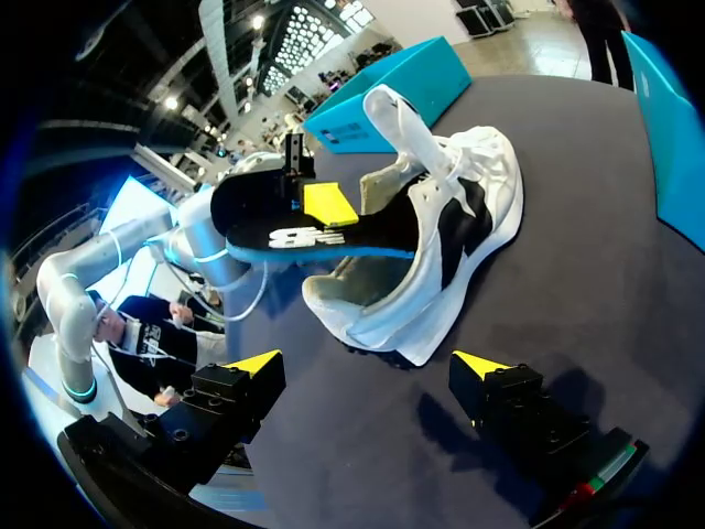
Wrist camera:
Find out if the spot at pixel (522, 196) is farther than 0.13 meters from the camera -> Yes
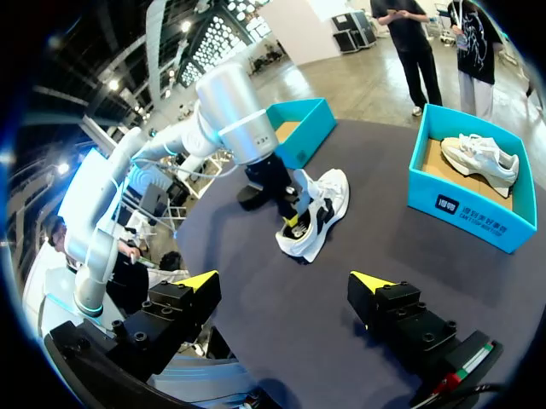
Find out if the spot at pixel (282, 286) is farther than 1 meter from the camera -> No
